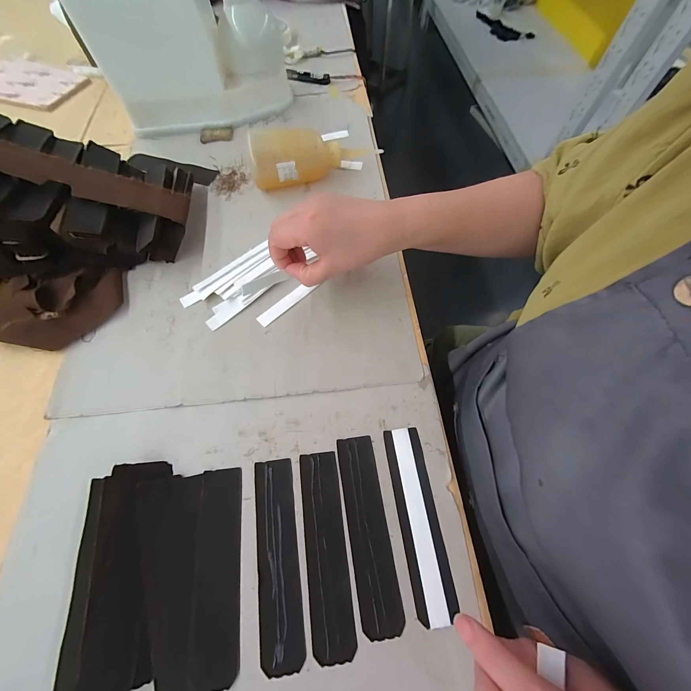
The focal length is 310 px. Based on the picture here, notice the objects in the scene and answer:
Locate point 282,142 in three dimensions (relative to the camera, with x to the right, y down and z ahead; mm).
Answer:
(-79, -253, 381)

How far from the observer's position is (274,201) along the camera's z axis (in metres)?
0.411

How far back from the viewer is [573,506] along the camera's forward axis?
16.6cm

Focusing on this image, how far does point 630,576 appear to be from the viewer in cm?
14.5

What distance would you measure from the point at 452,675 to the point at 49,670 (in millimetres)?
281

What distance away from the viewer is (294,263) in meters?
0.307

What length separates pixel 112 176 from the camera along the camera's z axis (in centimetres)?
35.0

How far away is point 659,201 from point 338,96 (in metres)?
0.523

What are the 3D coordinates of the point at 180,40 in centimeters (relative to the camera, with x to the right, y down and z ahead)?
(-20.9, -38.6, 38.6)

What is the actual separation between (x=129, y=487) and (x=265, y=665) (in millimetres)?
168

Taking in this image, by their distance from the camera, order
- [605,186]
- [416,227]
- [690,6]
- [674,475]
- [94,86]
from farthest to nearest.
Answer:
[690,6], [94,86], [416,227], [605,186], [674,475]

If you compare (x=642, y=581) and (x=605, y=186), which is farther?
(x=605, y=186)

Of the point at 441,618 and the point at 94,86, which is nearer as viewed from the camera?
the point at 441,618

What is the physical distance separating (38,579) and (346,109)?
26.32 inches

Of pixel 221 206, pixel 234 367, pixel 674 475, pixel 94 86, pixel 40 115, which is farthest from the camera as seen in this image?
pixel 94 86

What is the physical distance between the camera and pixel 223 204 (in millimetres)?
415

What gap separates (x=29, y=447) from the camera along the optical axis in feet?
0.920

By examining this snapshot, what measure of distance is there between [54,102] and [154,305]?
18.84 inches

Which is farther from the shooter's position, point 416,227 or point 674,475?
point 416,227

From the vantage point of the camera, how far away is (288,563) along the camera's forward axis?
24.1 cm

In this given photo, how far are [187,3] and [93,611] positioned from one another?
0.615 meters

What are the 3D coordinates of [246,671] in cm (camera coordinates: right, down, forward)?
(-6.9, 22.8, 21.4)

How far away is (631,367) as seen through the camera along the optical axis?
0.521ft
